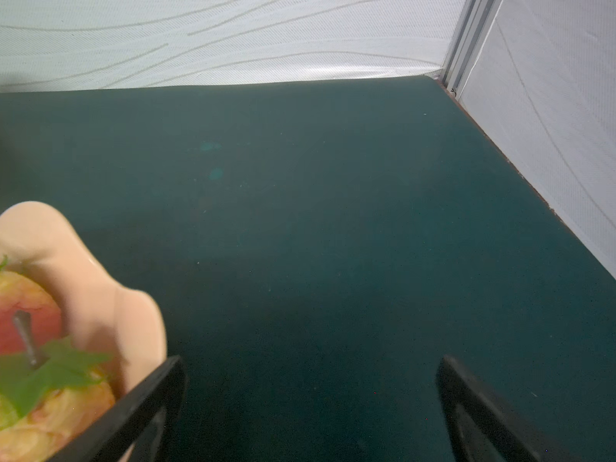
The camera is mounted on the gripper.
**Need the camera-distance difference: the point at (526, 268) minus the point at (1, 396). Give it in cm.**
12.7 cm

**Camera distance of the point at (4, 30) in cm?**
29.8 cm

**What's the depth to the point at (513, 42) in cm?**
30.9 cm

**The point at (576, 147) is how far from the camera in cm?**
25.7 cm

**From the camera, how far is the point at (361, 126) in cm?**
33.2 cm

